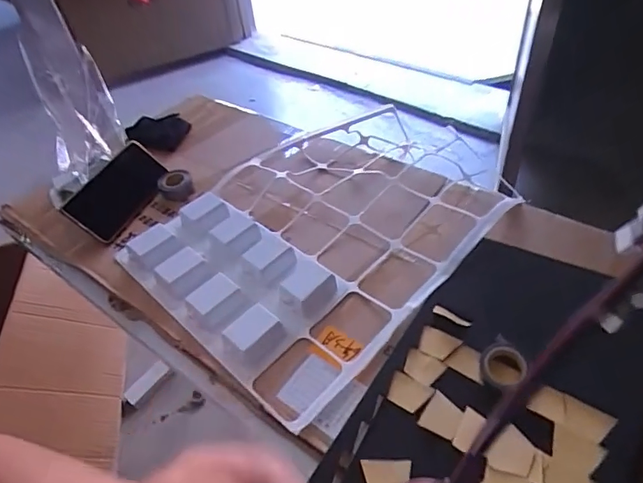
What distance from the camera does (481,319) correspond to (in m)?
0.476

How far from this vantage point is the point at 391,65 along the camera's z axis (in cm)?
182.0

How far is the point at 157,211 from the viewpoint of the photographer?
665mm

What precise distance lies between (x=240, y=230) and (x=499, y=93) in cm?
147.8

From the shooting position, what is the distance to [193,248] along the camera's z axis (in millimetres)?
574

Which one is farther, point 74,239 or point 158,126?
point 158,126

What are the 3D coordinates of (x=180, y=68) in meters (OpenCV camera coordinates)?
(-0.552, -0.680, 1.789)

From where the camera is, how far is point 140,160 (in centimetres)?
68.2

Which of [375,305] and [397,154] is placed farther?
[397,154]

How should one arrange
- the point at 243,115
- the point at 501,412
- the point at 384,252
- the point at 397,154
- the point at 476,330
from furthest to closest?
the point at 243,115, the point at 397,154, the point at 384,252, the point at 476,330, the point at 501,412

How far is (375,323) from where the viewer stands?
1.628ft

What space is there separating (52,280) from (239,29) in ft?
5.458

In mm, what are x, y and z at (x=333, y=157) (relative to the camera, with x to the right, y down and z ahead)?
(18, -130, 708)

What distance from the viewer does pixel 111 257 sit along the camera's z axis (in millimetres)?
606

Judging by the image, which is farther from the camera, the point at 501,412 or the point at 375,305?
the point at 375,305

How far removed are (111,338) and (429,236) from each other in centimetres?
57.7

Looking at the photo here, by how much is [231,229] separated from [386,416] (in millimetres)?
303

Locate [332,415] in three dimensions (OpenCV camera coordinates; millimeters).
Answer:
(10, 166, 436)

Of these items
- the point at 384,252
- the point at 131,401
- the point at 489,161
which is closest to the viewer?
the point at 384,252

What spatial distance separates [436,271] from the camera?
0.531m

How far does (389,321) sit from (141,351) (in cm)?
81.8

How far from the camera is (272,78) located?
1919 mm

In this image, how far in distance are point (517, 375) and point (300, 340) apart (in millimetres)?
220
